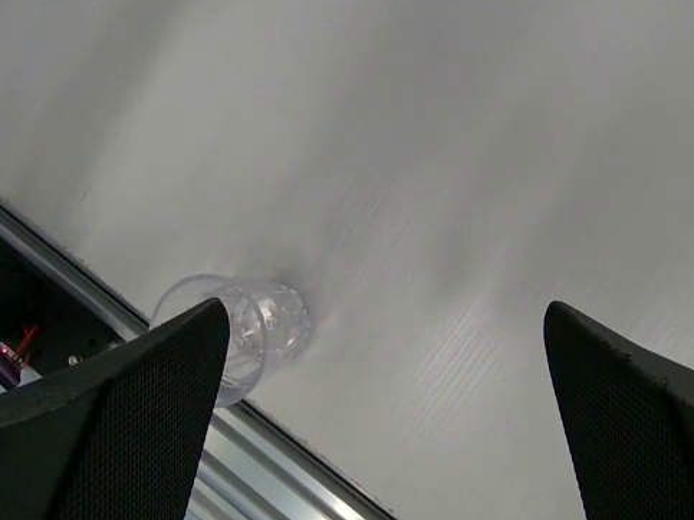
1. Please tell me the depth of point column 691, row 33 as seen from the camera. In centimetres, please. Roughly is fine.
It's 34 cm away.
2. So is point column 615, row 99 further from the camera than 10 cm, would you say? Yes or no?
yes
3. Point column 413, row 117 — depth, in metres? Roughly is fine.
I'd say 0.40 m.
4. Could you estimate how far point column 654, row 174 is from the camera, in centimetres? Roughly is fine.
Somewhere near 35 cm.
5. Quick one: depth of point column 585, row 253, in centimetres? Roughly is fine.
Around 36 cm.
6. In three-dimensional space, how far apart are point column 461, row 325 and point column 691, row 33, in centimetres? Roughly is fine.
24 cm or so.
